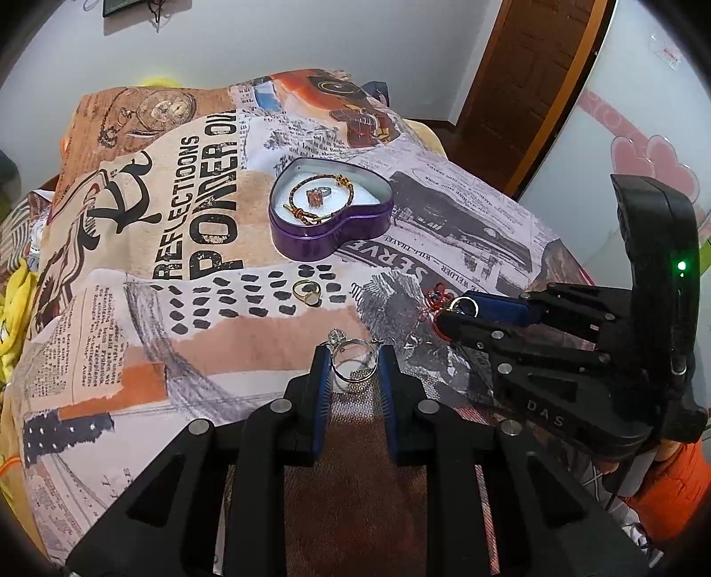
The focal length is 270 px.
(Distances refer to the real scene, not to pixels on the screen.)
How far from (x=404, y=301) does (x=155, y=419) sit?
162 mm

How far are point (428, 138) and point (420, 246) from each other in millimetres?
397

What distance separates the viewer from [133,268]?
0.469ft

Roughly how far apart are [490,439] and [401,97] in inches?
78.34

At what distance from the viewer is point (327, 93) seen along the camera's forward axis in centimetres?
53.4

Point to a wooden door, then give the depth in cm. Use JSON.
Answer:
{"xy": [529, 89], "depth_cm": 114.6}

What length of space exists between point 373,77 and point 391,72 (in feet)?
0.450

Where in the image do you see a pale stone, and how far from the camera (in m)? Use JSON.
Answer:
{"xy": [307, 291], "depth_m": 0.179}

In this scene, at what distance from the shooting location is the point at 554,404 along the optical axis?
0.077 metres

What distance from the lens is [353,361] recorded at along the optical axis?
0.153 m

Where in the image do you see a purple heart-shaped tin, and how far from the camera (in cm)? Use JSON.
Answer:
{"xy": [331, 222], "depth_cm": 18.4}

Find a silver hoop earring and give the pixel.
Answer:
(353, 365)

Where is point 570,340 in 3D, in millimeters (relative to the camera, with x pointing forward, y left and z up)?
(180, -185, -47)

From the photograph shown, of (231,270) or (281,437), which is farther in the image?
(231,270)

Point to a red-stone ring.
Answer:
(317, 195)

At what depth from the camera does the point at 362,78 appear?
1275 mm

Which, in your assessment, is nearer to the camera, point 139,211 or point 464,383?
point 464,383

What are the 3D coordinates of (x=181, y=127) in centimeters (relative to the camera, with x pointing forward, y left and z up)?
(25.2, 22.3, 20.3)

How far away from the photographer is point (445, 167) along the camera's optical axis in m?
0.315

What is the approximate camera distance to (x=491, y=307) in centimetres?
16.7

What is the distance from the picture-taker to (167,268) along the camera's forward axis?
163 millimetres

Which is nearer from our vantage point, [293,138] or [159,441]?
[159,441]
